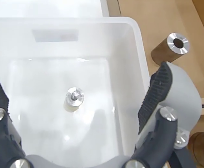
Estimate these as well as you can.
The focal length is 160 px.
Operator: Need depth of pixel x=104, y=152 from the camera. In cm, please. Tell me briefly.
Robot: The camera is separated from pixel x=104, y=152 by 23.9 centimetres.
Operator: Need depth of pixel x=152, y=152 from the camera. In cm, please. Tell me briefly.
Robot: The camera is separated from pixel x=152, y=152 by 7.4 centimetres.
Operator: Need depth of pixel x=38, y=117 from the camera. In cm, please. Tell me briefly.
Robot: The camera is separated from pixel x=38, y=117 by 23.3 centimetres.
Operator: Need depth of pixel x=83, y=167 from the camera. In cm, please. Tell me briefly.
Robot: The camera is separated from pixel x=83, y=167 by 22.9 centimetres.
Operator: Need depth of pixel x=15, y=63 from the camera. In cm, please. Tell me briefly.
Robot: The camera is separated from pixel x=15, y=63 by 24.4 centimetres.
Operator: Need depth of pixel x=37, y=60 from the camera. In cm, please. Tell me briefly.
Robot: The camera is separated from pixel x=37, y=60 by 25.2 centimetres.
